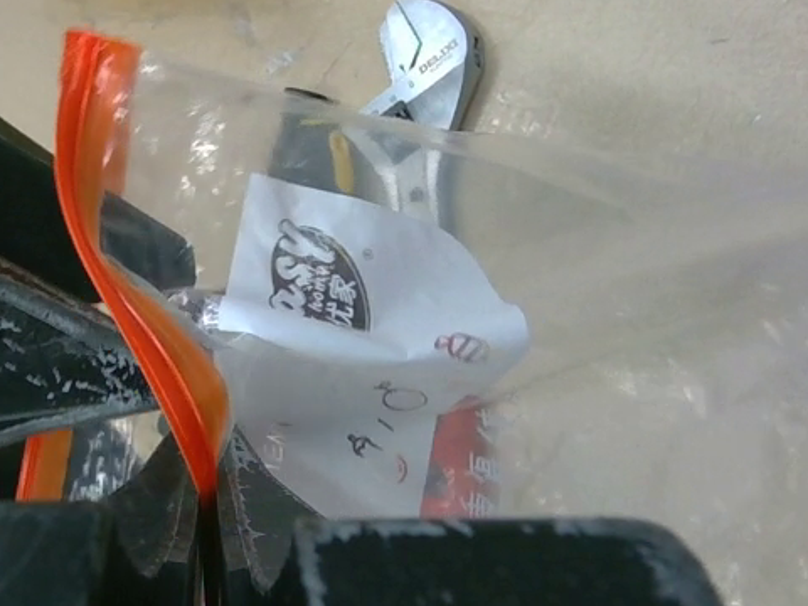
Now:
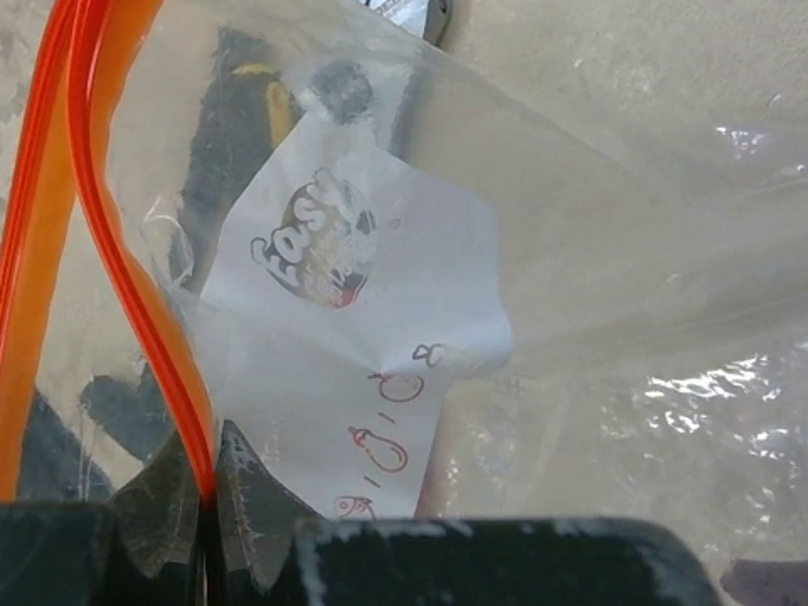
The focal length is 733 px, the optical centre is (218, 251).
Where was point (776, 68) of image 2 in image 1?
[755, 94]
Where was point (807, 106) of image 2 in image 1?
[782, 123]
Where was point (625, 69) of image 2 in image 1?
[632, 103]
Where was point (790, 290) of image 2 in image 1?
[785, 275]
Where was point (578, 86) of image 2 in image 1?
[594, 120]
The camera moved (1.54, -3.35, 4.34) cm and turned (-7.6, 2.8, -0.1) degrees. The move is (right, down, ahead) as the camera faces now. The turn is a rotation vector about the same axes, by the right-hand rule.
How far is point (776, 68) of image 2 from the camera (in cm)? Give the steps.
Same point in image 1: (755, 94)
Lens distortion: too large to triangulate
Depth by eye ≈ 19.0 cm
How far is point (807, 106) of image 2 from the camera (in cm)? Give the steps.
Same point in image 1: (782, 123)
Lens distortion: too large to triangulate
Depth by eye ≈ 18.7 cm
